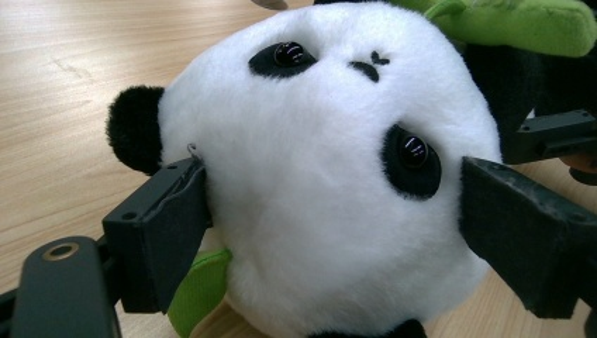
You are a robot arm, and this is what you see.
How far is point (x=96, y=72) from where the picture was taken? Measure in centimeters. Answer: 21.0 centimeters.
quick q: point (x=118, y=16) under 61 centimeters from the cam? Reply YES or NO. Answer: YES
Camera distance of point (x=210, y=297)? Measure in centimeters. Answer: It's roughly 9.5 centimeters from the lens.
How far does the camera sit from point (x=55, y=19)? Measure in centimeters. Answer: Estimated at 24.0 centimeters.
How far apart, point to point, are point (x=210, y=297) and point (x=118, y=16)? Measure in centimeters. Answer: They're about 27.7 centimeters apart.
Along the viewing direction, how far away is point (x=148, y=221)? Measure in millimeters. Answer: It's about 65 millimeters away.
